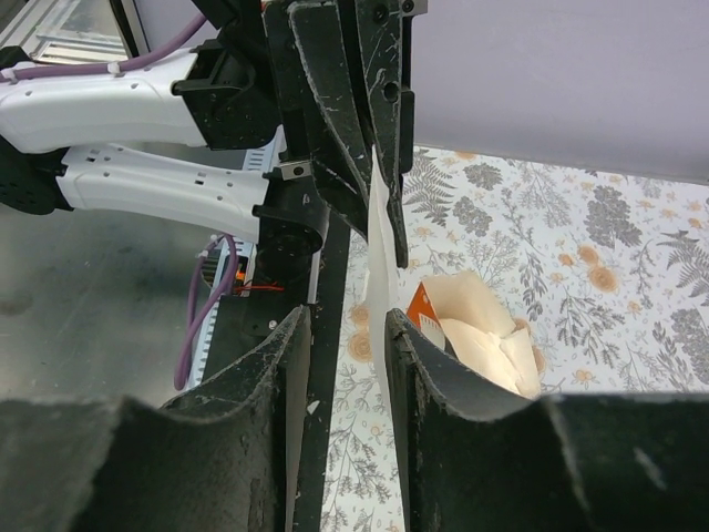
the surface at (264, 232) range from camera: 43cm
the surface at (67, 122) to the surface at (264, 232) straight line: 19cm
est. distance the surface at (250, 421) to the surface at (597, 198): 75cm
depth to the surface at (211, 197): 42cm
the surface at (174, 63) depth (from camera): 32cm
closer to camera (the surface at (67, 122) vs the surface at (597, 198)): The surface at (67, 122)
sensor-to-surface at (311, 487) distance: 43cm
